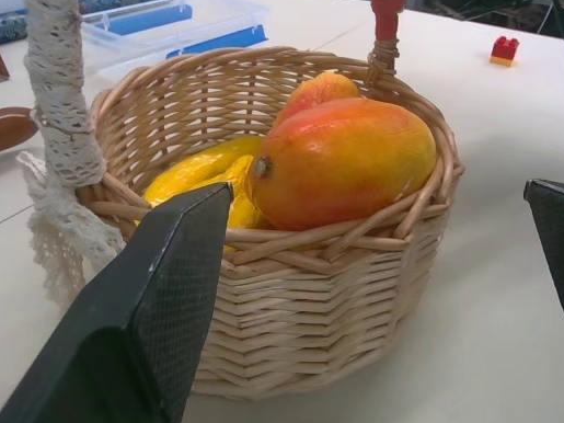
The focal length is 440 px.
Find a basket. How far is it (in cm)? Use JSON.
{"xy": [314, 304], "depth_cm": 16.2}
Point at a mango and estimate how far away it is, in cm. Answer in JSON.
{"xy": [342, 159], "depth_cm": 17.0}
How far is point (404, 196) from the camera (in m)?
0.178
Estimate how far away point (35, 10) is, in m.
0.135
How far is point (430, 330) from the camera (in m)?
0.237
